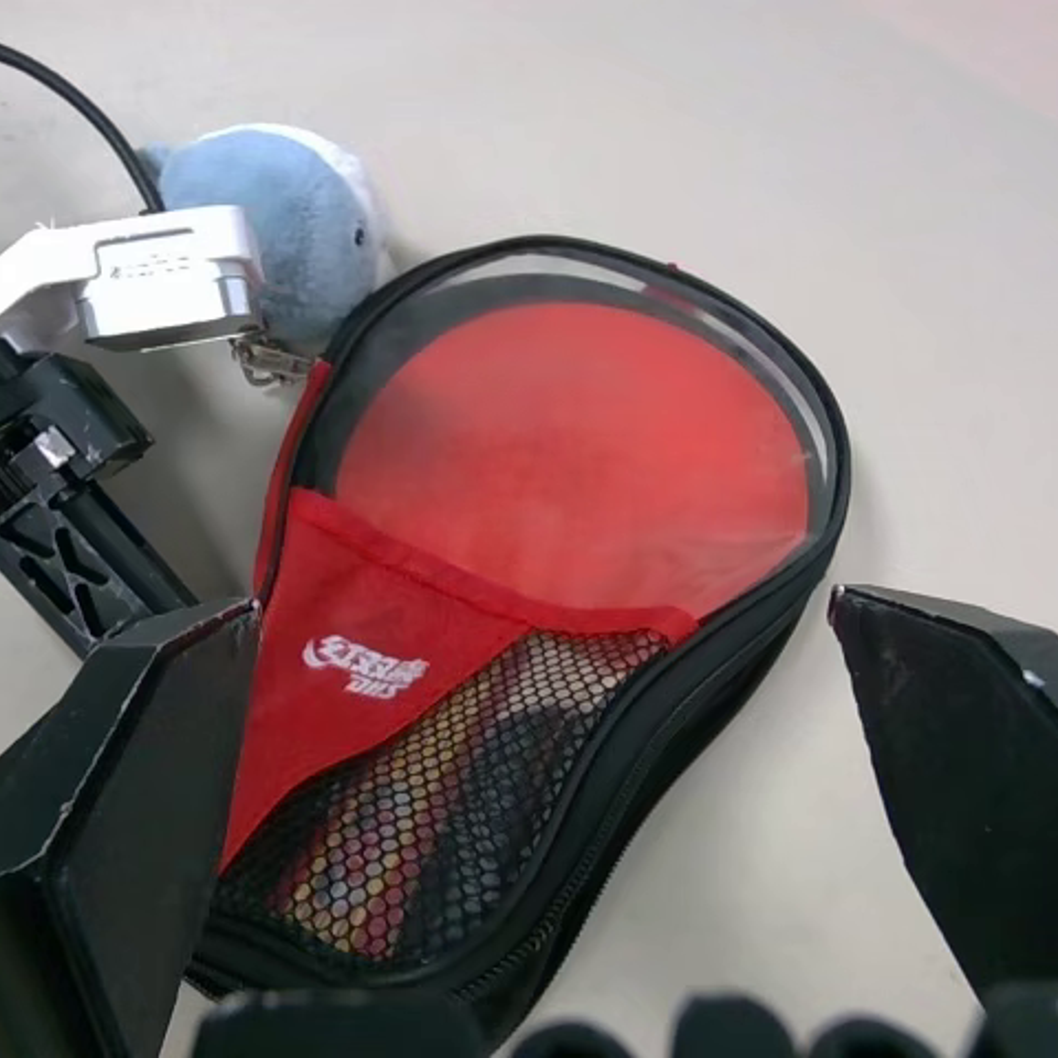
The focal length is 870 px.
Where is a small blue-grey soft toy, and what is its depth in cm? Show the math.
Pixel: (307, 197)
Edges: (221, 131), (359, 303)
Span in pixels = sqrt((359 - 221)**2 + (303 - 131)**2) = 221 px
Real span ~ 6.9 cm
Depth = focal length * real span / span in pixels = 870 * 6.9 / 221 = 27.2 cm
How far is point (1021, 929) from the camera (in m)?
0.071
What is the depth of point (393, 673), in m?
0.232
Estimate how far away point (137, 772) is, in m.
0.068
